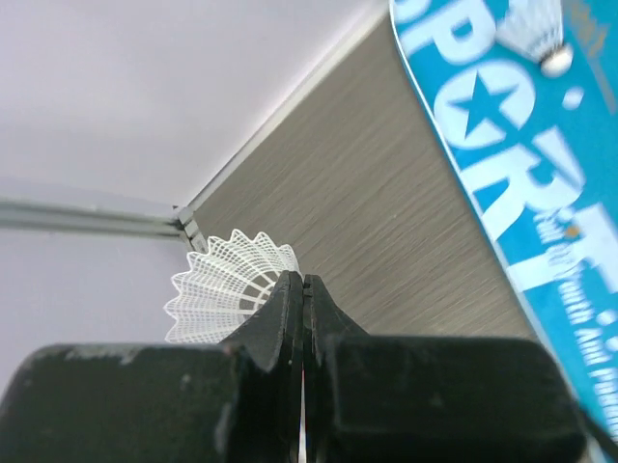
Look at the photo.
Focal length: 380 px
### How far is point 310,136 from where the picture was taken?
550 mm

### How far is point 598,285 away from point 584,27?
258 mm

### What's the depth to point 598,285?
359 mm

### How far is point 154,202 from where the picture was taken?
628 mm

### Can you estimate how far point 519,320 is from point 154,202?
552 mm

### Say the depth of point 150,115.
481 mm

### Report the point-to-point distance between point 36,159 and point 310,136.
347 mm

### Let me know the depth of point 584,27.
376 mm

